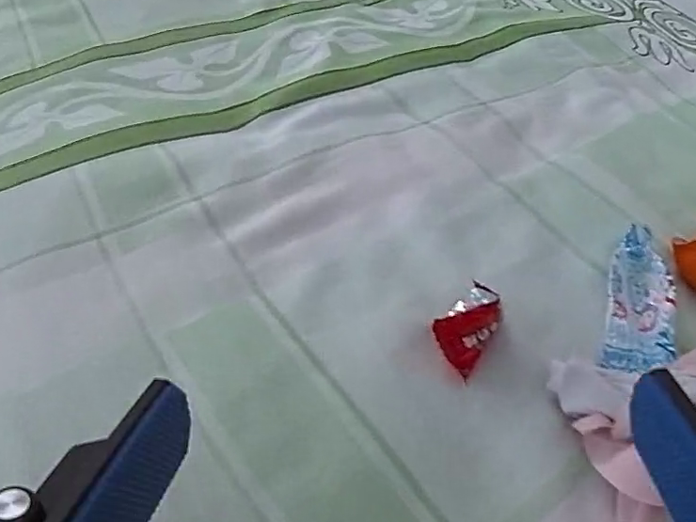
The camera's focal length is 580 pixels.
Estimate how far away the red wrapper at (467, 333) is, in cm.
20.6
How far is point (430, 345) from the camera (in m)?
0.20
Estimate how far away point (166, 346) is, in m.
0.18
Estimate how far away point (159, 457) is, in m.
0.10
